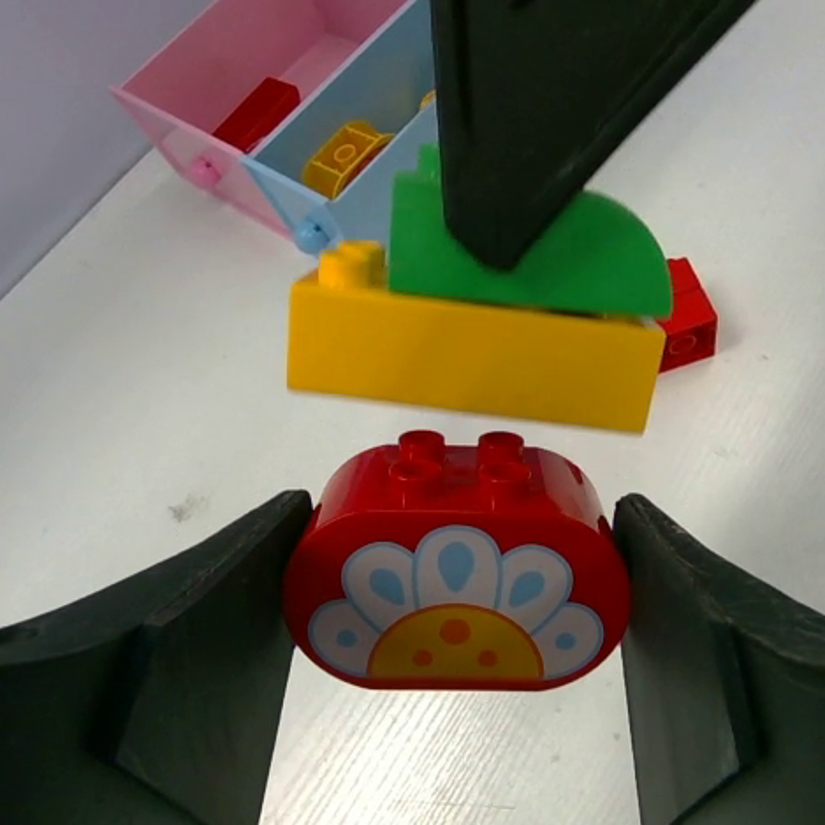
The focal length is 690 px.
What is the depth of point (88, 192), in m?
0.54
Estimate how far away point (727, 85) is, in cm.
40.8
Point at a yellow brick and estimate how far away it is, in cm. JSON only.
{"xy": [359, 342], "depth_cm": 11.6}
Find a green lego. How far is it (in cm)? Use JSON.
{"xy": [598, 262], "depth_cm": 11.1}
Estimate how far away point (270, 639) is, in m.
0.12
